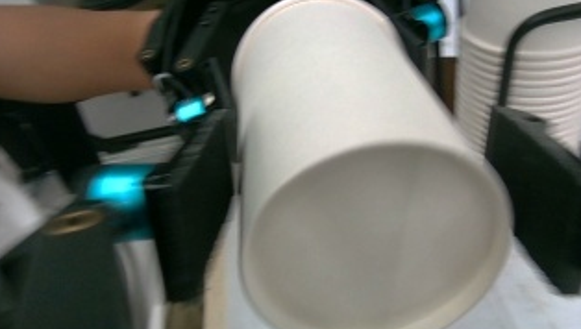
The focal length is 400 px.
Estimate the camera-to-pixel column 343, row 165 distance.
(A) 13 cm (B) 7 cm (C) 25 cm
B
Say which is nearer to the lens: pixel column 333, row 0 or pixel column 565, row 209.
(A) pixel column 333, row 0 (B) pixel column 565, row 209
B
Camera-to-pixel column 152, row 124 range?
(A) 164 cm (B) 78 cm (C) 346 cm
A
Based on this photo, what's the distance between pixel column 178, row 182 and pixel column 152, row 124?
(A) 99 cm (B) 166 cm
B
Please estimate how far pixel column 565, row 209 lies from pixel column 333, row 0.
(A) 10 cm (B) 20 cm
A
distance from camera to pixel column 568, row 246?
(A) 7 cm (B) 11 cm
A
